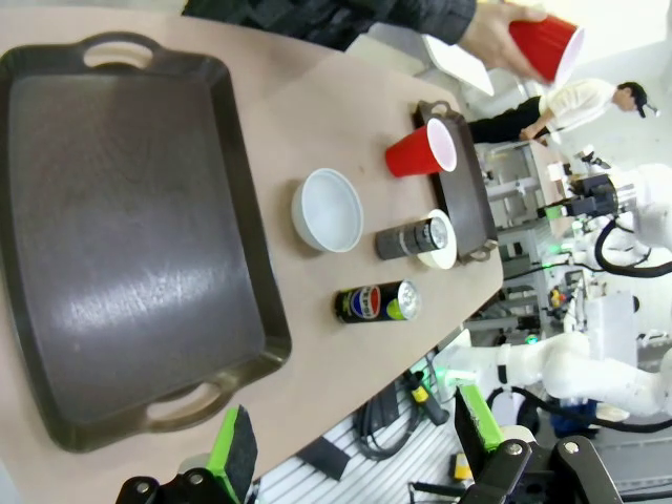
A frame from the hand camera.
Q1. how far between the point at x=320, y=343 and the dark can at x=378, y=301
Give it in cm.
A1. 9.8 centimetres.

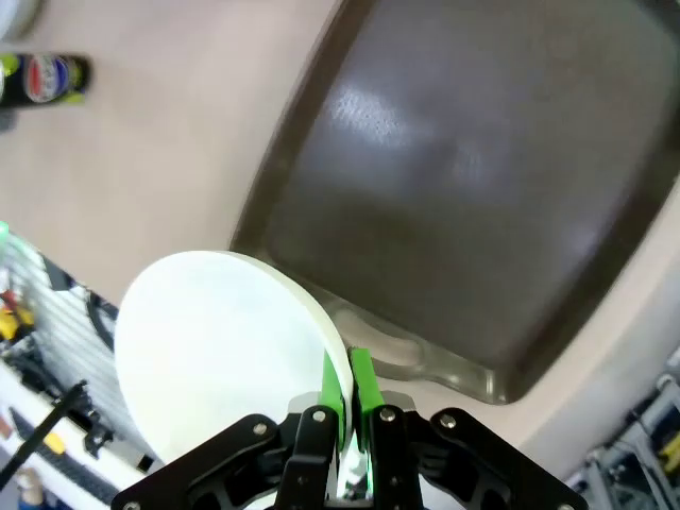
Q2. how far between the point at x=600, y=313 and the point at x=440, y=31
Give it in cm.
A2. 27.4 centimetres.

